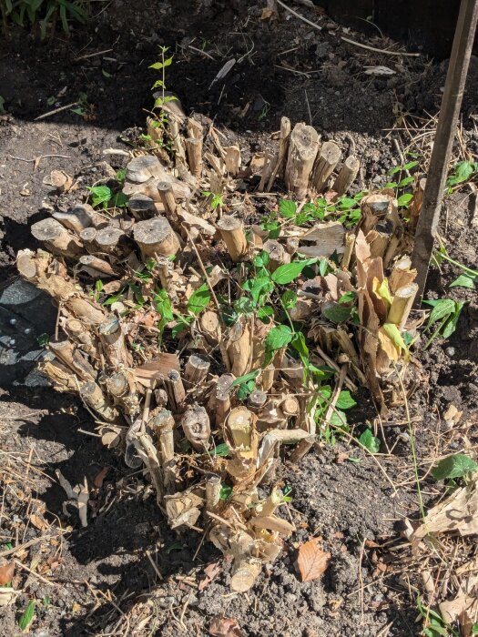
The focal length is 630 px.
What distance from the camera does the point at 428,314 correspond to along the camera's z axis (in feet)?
8.43

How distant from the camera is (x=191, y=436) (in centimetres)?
214

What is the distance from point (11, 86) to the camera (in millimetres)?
3547

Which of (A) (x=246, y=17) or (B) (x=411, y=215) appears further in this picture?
(A) (x=246, y=17)

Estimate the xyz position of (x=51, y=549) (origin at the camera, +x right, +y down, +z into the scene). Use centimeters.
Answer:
(-71, 87, 236)

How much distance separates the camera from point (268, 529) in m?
2.13

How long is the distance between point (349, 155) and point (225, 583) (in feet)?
6.75

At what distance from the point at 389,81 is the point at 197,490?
7.64 feet

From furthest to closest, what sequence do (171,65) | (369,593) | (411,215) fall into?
(171,65) > (411,215) > (369,593)

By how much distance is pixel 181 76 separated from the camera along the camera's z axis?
339 cm

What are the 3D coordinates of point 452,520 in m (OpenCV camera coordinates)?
(0.73, 0.69, 2.14)

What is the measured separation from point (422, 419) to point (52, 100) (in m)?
2.61

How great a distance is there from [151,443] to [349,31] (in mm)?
2619

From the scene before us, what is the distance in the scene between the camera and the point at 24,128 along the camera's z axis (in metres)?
3.44

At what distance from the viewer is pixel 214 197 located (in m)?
2.94

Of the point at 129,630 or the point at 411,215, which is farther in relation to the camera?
the point at 411,215

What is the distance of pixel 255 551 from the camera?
202 centimetres

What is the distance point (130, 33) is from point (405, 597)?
10.6 feet

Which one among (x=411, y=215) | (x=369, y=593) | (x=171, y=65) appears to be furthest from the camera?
(x=171, y=65)

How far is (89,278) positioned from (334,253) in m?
1.10

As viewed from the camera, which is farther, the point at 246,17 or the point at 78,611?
the point at 246,17

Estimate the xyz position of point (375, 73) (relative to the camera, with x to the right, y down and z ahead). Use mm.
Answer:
(714, -1283, 3277)

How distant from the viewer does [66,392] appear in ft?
8.44
